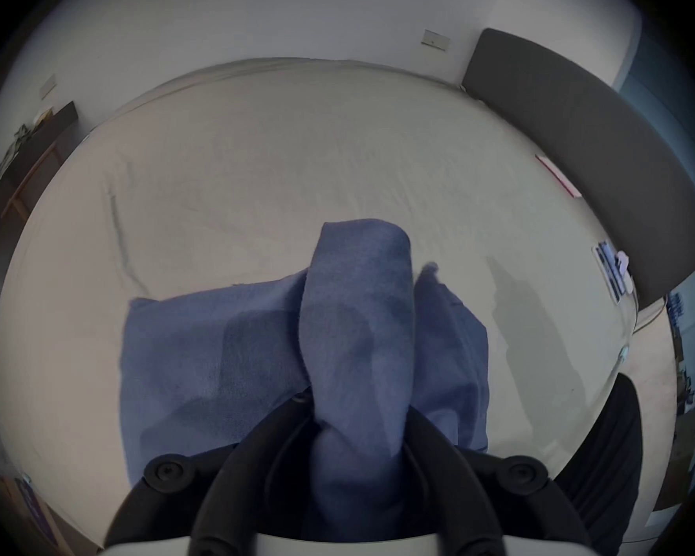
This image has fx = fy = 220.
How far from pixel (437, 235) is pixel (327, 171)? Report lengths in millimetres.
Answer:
That's roughly 149 mm.
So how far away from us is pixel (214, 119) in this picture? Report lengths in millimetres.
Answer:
It's about 313 mm away.
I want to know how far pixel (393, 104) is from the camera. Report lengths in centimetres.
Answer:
The camera is 43.4 cm from pixel (393, 104).
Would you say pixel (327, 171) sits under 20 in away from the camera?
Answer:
Yes.
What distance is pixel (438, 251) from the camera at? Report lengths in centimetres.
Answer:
Around 21.6 cm.
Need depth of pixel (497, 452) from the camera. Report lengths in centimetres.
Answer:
Depth: 12.6 cm.
